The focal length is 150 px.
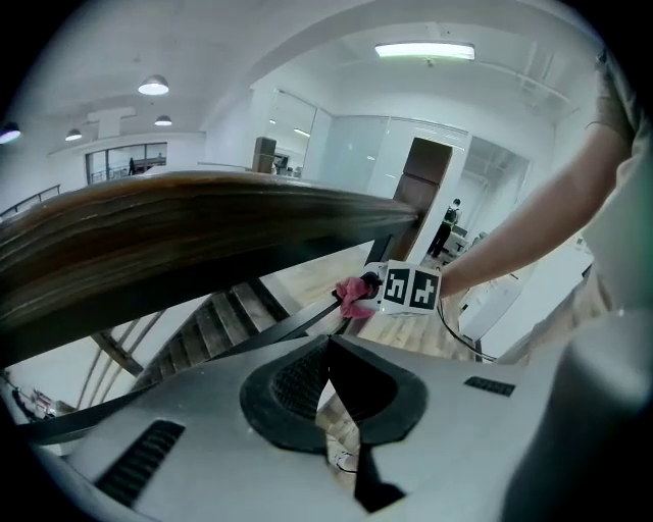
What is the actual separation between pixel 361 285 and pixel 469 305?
2.204 m

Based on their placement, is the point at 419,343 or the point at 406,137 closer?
the point at 419,343

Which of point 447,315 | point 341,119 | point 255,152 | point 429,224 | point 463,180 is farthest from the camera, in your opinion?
point 463,180

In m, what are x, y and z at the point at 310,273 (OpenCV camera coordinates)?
(-0.213, 0.157, 1.839)

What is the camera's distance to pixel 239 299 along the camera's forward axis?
1.409 metres

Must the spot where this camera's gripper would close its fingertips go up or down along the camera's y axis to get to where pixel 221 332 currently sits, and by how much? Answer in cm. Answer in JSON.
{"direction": "down", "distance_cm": 68.9}

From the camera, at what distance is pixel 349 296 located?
0.339 metres

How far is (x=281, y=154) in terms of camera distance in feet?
8.533

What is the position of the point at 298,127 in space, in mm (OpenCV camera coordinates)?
(-564, -2506, 2350)

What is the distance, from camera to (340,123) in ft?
8.265

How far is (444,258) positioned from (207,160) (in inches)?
293.04

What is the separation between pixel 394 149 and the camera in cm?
209.1

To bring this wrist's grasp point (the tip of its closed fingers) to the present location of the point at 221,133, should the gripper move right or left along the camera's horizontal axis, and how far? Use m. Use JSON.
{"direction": "left", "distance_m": 2.300}

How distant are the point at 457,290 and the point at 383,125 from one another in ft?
10.104

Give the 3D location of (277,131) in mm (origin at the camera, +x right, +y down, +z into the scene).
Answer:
(-906, -2295, 2175)

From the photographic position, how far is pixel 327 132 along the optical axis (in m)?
2.684

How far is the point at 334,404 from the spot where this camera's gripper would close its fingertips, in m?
1.022

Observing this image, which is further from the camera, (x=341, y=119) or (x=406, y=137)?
(x=341, y=119)

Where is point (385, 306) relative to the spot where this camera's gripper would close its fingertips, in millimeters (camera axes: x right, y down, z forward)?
(81, 18, 118)

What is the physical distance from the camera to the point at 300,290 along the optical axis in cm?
154.6

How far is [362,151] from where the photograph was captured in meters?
2.433

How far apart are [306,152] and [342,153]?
714 mm

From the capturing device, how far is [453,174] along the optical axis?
166.4 centimetres

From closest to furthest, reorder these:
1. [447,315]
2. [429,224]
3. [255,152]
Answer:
[255,152] → [447,315] → [429,224]

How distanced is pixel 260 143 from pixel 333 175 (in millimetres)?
2097

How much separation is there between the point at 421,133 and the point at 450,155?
90.70 inches

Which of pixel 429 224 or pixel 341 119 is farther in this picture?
pixel 341 119
